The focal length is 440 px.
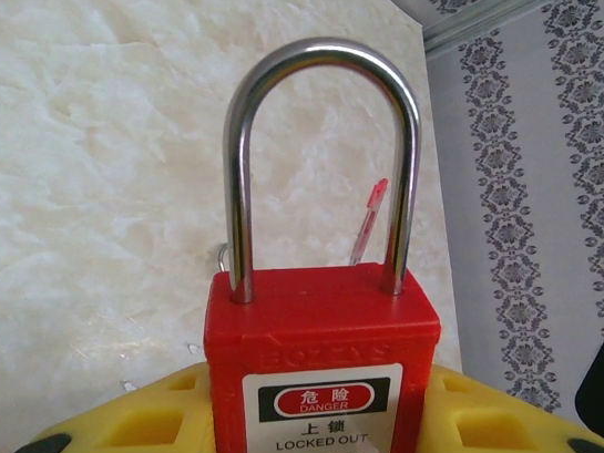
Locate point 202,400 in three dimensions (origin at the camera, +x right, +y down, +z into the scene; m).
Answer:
(-0.017, 0.029, 0.073)

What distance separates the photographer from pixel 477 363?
658 mm

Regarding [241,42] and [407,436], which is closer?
[407,436]

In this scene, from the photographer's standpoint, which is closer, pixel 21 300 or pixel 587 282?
pixel 21 300

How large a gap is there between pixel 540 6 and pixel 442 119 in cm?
21.4

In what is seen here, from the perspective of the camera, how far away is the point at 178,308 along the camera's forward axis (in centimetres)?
31.7

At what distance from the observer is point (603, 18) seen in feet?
1.94

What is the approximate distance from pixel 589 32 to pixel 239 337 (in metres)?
0.74

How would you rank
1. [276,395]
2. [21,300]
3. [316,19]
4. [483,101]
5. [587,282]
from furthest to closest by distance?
1. [483,101]
2. [587,282]
3. [316,19]
4. [21,300]
5. [276,395]

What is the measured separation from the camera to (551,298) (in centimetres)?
60.0

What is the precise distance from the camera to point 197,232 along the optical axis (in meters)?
0.34

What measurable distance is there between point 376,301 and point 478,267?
0.66 m

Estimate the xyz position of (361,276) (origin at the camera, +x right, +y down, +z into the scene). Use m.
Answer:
(0.011, 0.010, 0.083)

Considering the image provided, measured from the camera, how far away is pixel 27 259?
25.4 cm

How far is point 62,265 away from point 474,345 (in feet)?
1.95

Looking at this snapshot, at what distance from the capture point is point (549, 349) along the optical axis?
59.4cm

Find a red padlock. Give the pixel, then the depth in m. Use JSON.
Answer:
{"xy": [320, 374], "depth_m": 0.071}

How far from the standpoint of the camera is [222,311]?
72mm
